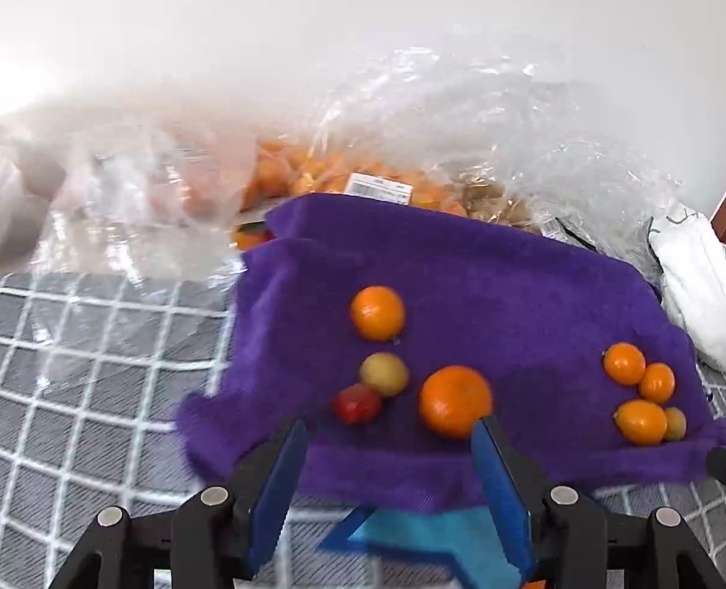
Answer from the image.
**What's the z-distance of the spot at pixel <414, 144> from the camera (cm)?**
34.7 centimetres.

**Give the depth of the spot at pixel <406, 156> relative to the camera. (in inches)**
13.6 inches.

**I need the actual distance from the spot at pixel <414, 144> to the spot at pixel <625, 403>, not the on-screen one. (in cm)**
29.6 centimetres.

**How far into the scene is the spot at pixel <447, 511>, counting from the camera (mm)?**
160 millimetres.

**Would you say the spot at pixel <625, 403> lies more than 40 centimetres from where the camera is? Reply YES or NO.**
NO.

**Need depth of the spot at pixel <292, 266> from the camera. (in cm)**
21.9 centimetres.

